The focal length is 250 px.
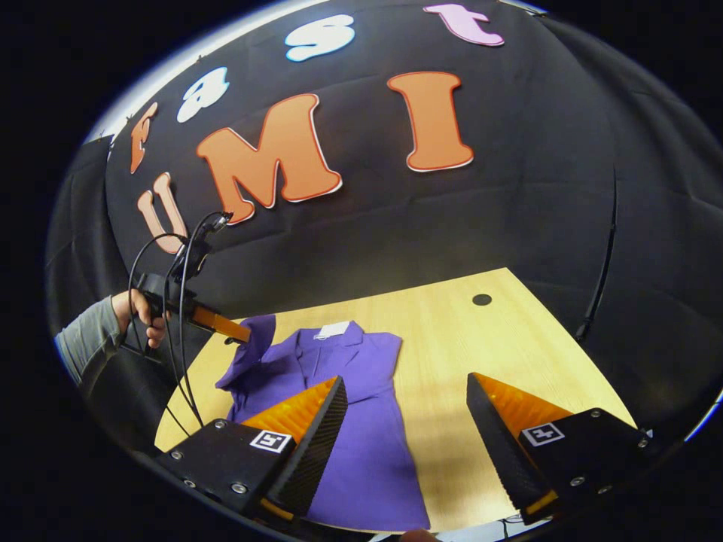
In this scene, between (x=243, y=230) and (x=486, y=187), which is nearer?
(x=486, y=187)

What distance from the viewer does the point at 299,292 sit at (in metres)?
0.778

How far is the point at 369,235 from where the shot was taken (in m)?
0.634

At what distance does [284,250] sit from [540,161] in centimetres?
76.0

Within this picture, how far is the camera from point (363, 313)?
703 mm

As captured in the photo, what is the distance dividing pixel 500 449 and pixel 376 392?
0.389 meters

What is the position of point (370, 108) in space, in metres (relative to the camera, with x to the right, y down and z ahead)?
(0.003, -0.402, 0.417)

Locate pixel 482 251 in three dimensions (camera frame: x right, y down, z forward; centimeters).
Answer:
(35.4, -6.7, 64.9)

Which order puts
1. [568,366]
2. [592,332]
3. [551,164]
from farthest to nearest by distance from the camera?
[592,332] > [551,164] > [568,366]

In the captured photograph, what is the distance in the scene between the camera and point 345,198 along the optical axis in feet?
1.849

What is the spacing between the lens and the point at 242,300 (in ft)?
2.646

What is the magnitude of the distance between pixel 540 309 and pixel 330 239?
587 mm

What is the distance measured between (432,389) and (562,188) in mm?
665

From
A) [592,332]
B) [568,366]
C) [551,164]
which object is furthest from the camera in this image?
[592,332]

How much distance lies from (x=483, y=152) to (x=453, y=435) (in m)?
0.667

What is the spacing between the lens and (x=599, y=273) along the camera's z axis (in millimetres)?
501

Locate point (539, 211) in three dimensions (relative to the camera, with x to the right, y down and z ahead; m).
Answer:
(0.490, -0.197, 0.526)

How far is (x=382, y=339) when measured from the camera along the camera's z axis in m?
0.558

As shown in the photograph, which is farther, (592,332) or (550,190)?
(592,332)

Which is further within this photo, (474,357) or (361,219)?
(361,219)

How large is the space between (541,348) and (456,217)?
42.1 cm

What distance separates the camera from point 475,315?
1.788 feet

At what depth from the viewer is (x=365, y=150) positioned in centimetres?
48.4
